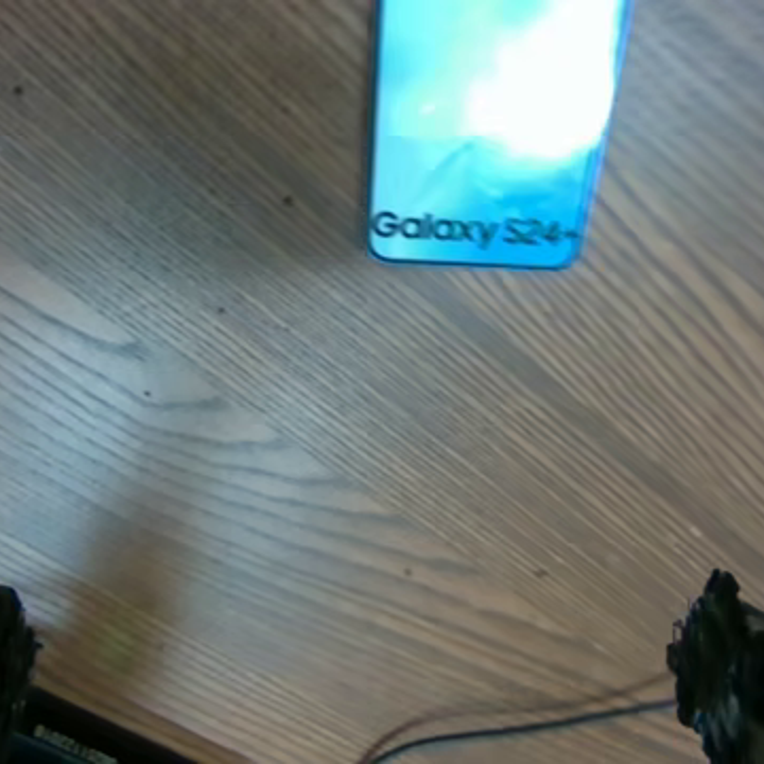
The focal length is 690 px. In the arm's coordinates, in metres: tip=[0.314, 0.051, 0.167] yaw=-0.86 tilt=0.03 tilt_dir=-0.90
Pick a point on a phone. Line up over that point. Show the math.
Phone: pixel (497, 66)
Where the gripper would land: (354, 265)
Error right in the image ≈ 0.044 m
Error up in the image ≈ 0.068 m
Image right, in the arm's axes = (cos(yaw), sin(yaw)) = (cos(-0.86), sin(-0.86)) = (0.652, -0.758)
Image up, in the arm's axes = (-sin(yaw), cos(yaw)) = (0.758, 0.652)
Move = error right × image right + error up × image up = 0.044 × (0.652, -0.758) + 0.068 × (0.758, 0.652) = (0.080, 0.011) m
New position = tip + move = (0.314, 0.051) + (0.080, 0.011) = (0.394, 0.062) m
Length of the move = √(0.080² + 0.011²) = 0.081 m
Already lined up (within 0.02 m)? 0.081 ≥ 0.02, so no
